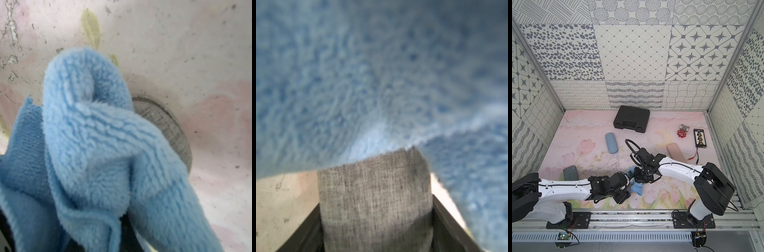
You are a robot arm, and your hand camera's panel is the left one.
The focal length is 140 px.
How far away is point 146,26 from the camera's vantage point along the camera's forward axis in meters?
0.089

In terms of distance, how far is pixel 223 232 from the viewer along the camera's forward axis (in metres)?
0.132

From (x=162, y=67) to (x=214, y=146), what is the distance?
6.0 cm

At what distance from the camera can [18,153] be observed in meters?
0.066

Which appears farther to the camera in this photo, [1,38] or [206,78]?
[1,38]

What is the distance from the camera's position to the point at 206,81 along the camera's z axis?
3.63 inches

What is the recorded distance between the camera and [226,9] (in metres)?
0.078

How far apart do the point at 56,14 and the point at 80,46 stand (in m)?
0.029

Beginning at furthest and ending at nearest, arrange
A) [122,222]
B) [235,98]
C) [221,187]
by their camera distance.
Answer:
[221,187]
[235,98]
[122,222]

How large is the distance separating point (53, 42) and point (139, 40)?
2.89 inches

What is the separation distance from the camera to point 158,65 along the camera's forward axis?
0.314ft

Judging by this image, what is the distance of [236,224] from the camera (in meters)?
0.125

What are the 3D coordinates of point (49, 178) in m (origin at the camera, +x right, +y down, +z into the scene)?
(-0.036, 0.023, 0.061)

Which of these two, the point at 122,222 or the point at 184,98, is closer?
the point at 122,222

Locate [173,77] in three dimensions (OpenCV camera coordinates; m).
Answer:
(0.029, -0.028, 0.096)

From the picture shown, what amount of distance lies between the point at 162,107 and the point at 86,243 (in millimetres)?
84

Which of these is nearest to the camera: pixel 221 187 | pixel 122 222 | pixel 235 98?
pixel 122 222

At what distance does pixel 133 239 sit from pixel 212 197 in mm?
84

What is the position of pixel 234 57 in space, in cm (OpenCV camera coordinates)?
(5.5, -3.3, 8.5)

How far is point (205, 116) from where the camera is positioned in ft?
0.329

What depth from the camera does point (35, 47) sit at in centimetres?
11.7

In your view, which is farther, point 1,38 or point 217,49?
point 1,38

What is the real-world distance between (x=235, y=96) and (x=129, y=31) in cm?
7.2
